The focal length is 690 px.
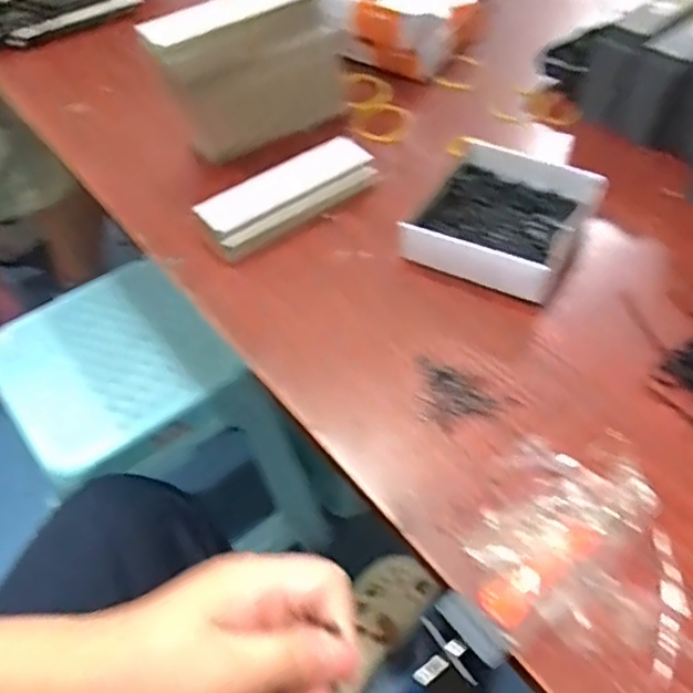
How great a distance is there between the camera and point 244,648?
0.27 meters

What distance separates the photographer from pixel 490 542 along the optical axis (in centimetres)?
33.4

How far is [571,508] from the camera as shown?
1.134 feet

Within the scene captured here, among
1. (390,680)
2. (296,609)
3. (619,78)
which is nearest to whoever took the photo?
(296,609)

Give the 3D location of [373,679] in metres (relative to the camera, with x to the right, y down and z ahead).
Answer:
(0.038, 0.462, 0.965)

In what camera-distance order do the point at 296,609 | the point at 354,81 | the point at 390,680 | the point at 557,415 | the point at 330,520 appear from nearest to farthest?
the point at 296,609 → the point at 557,415 → the point at 354,81 → the point at 390,680 → the point at 330,520

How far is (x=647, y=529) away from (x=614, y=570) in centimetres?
2.9

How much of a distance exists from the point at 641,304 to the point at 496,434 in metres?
0.14

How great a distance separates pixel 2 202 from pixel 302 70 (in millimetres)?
775

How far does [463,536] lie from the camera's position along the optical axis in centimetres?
33.8

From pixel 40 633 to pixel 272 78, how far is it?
424 millimetres

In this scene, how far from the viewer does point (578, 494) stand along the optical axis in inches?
13.83

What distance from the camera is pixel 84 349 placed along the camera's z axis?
844 mm

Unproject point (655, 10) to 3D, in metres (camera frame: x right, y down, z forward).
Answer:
(0.231, -0.251, 0.518)

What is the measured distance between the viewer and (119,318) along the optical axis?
83.7 cm

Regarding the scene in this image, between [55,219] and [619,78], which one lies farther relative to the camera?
[55,219]

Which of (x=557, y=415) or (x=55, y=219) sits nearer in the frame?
(x=557, y=415)

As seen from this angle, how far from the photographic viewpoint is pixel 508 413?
1.259 feet

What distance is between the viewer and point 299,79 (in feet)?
1.85

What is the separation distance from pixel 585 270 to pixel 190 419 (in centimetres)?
45.8

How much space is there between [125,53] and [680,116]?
0.48m

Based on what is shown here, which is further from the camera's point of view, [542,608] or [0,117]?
[0,117]

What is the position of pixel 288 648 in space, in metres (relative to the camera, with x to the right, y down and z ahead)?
(-0.023, 0.121, 0.278)
